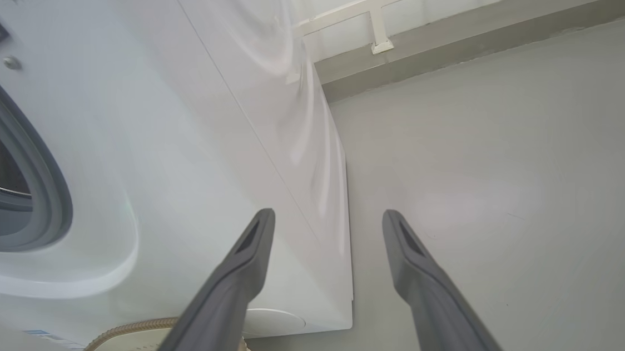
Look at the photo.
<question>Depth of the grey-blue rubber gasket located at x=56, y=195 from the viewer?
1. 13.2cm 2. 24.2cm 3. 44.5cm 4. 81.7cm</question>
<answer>2.</answer>
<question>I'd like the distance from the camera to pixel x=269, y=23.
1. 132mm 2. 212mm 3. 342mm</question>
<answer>3.</answer>
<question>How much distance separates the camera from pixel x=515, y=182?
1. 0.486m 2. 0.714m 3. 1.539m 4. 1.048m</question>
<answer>1.</answer>
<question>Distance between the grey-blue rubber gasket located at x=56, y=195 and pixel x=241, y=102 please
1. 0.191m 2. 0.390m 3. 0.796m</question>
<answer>1.</answer>
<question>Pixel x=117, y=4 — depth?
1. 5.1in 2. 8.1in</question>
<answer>1.</answer>
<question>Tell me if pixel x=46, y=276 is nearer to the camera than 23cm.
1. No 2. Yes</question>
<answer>1.</answer>
